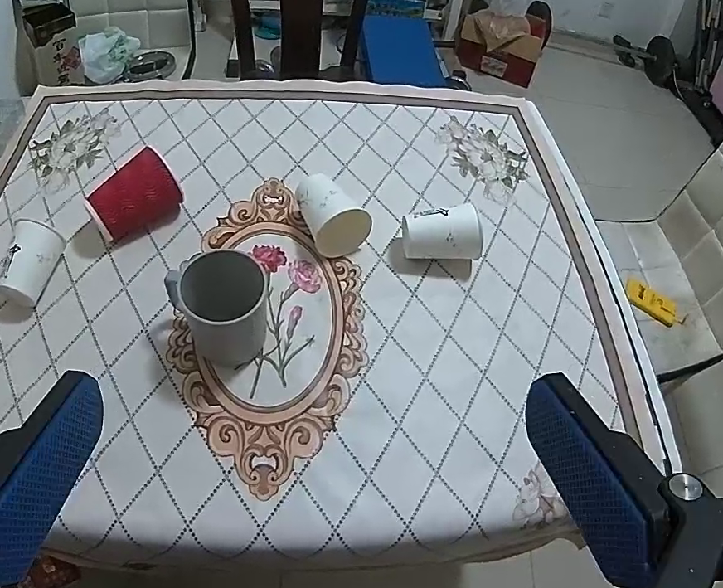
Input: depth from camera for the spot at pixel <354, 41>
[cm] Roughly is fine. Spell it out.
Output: one hundred thirty-seven centimetres
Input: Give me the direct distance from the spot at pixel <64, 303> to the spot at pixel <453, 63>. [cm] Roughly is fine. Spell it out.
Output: two hundred sixteen centimetres
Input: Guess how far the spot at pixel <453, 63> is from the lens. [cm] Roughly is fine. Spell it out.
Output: two hundred twenty-one centimetres
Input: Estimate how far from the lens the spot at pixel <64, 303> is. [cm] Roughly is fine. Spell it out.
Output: fifty-three centimetres
